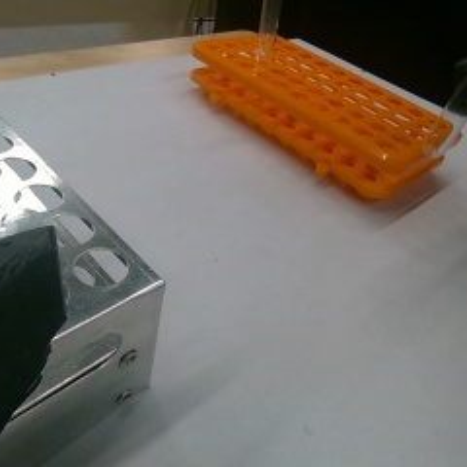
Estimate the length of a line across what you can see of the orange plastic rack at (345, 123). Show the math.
Real size ≈ 24.4 cm
Opposite edges: (194, 53), (429, 171)
Size in the image = √((429 - 194)² + (171 - 53)²) = 263 px
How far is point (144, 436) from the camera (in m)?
0.181
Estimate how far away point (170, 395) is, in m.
0.197
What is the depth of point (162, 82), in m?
0.451
